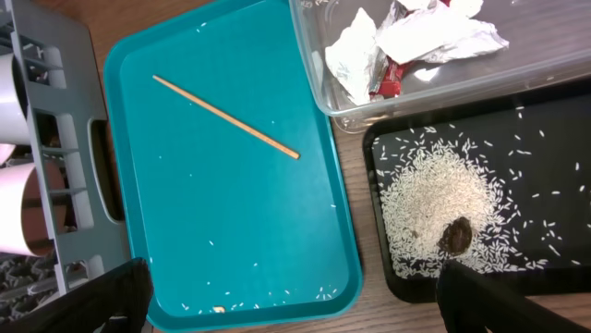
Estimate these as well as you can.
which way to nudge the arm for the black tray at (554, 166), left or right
I'd say right.
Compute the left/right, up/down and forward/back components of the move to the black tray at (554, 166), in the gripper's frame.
Shift 263 mm right, 55 mm down and 202 mm forward.
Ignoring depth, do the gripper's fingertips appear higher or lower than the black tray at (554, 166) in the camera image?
In the camera image, the gripper's fingertips appear lower than the black tray at (554, 166).
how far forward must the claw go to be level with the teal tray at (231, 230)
Approx. 247 mm.
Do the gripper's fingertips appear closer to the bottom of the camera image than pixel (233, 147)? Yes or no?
Yes.
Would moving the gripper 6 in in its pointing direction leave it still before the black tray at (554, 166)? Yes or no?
yes
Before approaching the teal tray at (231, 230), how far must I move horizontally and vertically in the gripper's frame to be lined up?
In gripper coordinates, pointing the fingers straight at the teal tray at (231, 230) calls for a shift of 82 mm left and 168 mm down.
